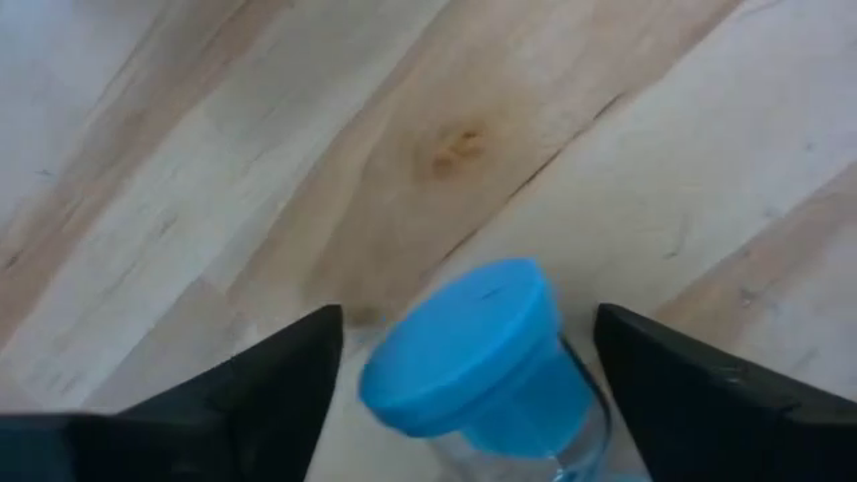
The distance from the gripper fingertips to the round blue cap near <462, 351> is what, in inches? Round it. 1
